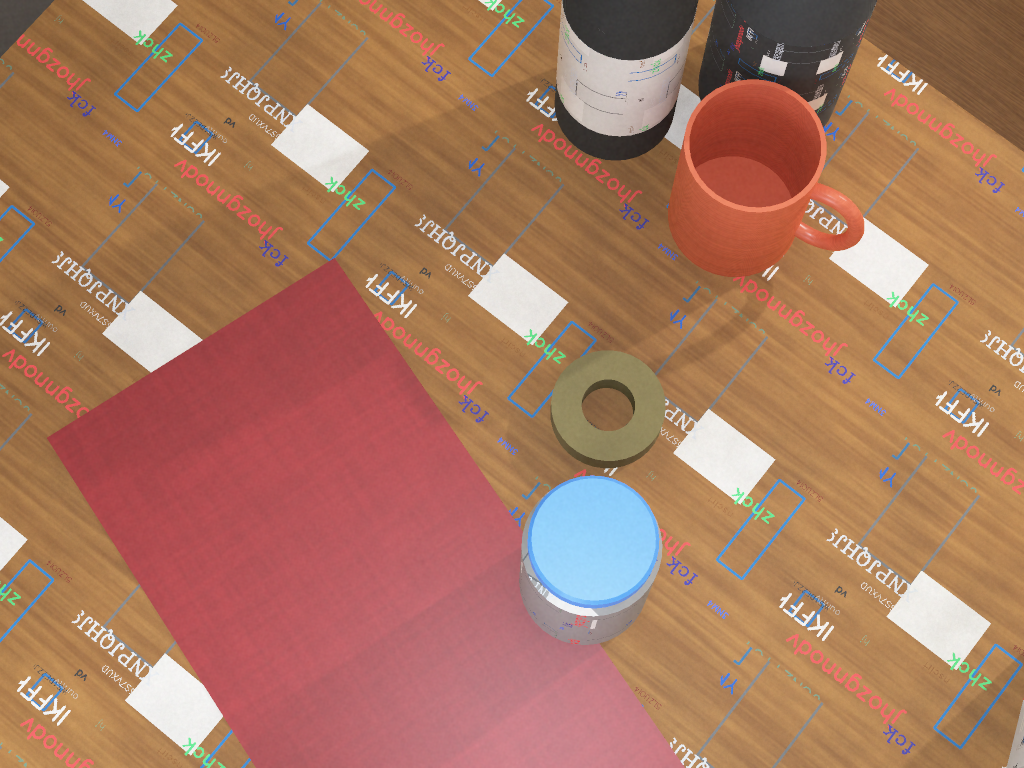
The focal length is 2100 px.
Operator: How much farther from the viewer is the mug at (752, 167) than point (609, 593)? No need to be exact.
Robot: 0.2 m
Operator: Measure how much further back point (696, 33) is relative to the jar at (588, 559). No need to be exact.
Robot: 0.2 m
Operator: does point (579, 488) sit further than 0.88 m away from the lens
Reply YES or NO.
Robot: YES
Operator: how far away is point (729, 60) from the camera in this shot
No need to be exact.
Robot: 1.2 m
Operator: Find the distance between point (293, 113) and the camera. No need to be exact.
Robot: 1.3 m
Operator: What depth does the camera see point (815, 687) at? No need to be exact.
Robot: 1.2 m
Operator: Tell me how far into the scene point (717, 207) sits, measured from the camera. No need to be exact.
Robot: 1.2 m
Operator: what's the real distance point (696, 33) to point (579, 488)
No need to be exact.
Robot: 0.4 m
